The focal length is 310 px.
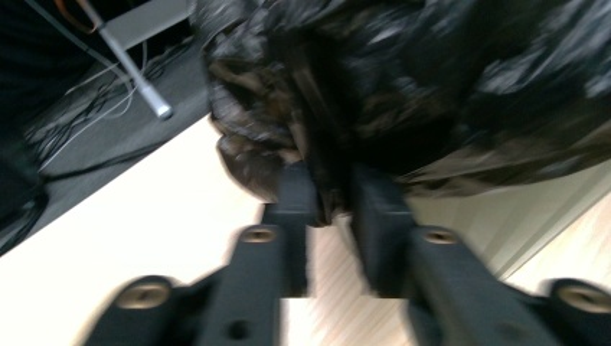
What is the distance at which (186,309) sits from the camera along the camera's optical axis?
0.062 meters

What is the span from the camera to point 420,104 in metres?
0.096

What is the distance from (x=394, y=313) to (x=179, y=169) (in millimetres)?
277

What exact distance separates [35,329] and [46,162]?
173.7 cm

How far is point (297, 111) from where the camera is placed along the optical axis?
0.290 ft

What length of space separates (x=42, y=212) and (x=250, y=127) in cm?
167.9

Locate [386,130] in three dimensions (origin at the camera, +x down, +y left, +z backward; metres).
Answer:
(-0.012, -0.023, -0.088)

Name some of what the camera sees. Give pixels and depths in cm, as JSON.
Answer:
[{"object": "bag", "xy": [402, 87], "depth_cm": 8.2}]

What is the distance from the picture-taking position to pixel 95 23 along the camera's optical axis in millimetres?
1514

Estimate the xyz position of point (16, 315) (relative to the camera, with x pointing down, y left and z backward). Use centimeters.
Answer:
(13.1, 26.7, -28.8)

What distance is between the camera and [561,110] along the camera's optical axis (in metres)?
0.076

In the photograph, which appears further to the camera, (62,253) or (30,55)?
(30,55)

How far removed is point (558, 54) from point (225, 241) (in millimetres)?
269

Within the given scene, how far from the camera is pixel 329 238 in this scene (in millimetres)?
262

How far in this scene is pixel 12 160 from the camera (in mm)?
1289

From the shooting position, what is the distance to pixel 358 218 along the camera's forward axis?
0.305 feet

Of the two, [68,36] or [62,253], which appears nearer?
[62,253]

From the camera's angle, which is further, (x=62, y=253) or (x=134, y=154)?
(x=134, y=154)
